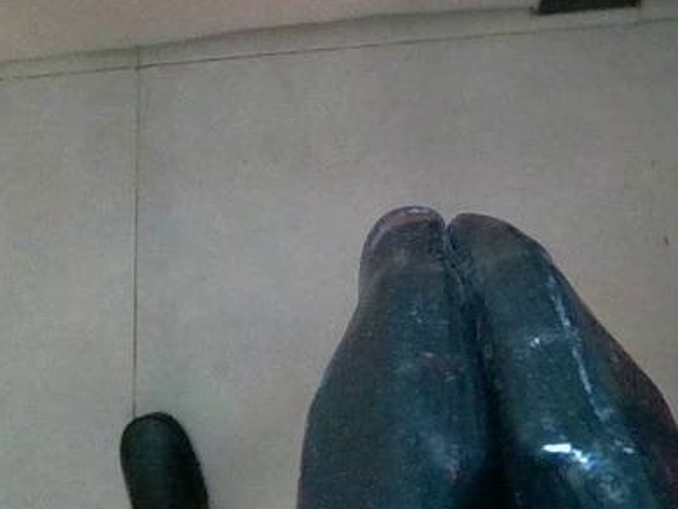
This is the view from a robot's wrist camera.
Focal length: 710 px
How far into the scene is the spot at pixel [242, 158], counting from the camera?
A) 110.9 cm B) 69.5 cm C) 176.9 cm D) 282.1 cm
=> B
Calculate the distance from the spot at pixel [14, 318] to the spot at pixel [242, 158].
A) 44.1 cm B) 67.9 cm C) 28.7 cm
=> C
The spot at pixel [651, 304] is how far from the spot at pixel [103, 252]?
A) 93.7 cm B) 53.8 cm
=> B
Can you tell how far the spot at pixel [171, 40] is from the camera?
A) 41.4 cm B) 124.2 cm C) 71.8 cm D) 23.9 cm
=> C
What's the distance to the spot at pixel [466, 77] from the camera position?
A) 41.4 cm B) 105.3 cm C) 66.0 cm
=> C
Estimate the camera's range to the spot at pixel [447, 158].
A) 188.8 cm B) 66.1 cm C) 39.1 cm D) 111.7 cm
=> B
Not the pixel distance, the real one: how far is the spot at pixel [466, 77] from the spot at pixel [171, 40]?
A) 68.5 cm B) 31.2 cm
=> B
From this vantage point, how far off is the spot at pixel [651, 304]?
A) 95.4 cm B) 143.4 cm C) 63.5 cm D) 215.6 cm
=> C
